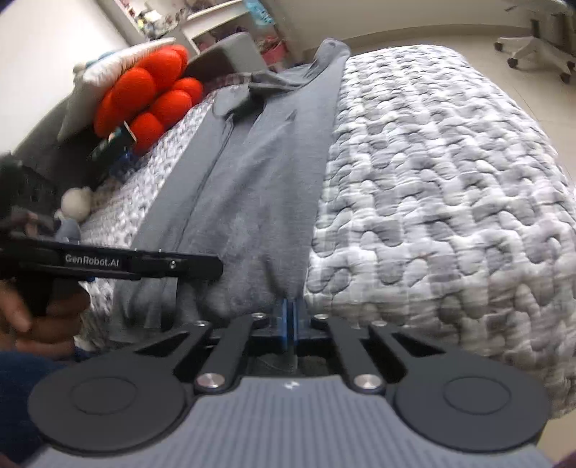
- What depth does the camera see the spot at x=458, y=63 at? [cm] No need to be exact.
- Approx. 27cm
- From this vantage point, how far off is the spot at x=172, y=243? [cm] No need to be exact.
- Approx. 28cm
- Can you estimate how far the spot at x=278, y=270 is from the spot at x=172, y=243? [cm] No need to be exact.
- Approx. 15cm
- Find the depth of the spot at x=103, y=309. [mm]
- Approx. 302mm
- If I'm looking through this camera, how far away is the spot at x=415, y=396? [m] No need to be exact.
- Approx. 0.05m
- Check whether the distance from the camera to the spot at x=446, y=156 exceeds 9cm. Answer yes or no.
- Yes
